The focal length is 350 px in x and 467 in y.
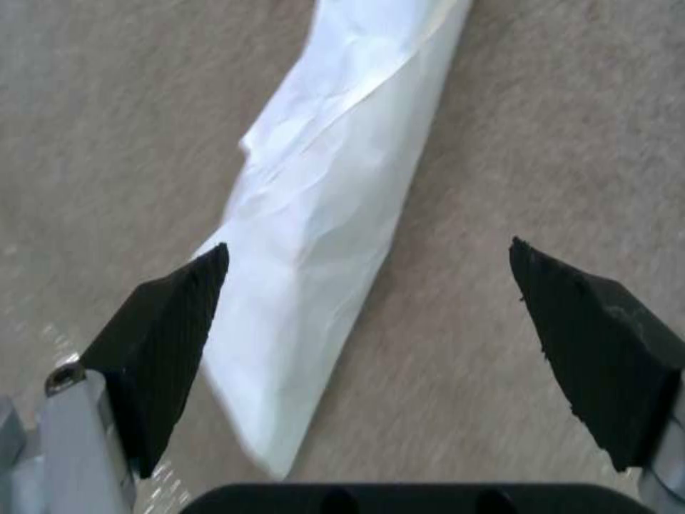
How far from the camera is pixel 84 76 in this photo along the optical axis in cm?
22.1

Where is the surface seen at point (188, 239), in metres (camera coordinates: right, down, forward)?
(-0.094, -0.008, 0.209)

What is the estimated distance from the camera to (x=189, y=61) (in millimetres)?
201

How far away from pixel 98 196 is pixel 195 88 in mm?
88

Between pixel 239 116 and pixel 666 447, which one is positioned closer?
pixel 666 447

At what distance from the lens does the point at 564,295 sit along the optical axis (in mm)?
96

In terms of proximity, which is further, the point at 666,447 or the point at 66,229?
the point at 66,229

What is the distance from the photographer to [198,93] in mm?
200

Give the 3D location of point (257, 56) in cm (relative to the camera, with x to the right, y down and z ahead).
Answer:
(-4.7, -8.4, 19.1)

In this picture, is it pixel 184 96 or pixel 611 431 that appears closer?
pixel 611 431

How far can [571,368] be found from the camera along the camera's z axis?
0.303 ft

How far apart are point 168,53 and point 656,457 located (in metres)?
0.25

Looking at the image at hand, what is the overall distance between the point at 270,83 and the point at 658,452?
189mm

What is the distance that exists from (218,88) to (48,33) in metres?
0.13

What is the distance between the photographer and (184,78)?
20.2 cm

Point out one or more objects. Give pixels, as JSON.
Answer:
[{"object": "long crumpled white paper", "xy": [329, 215]}]

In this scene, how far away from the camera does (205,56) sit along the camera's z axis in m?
0.20

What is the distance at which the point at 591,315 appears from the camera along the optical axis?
0.282ft
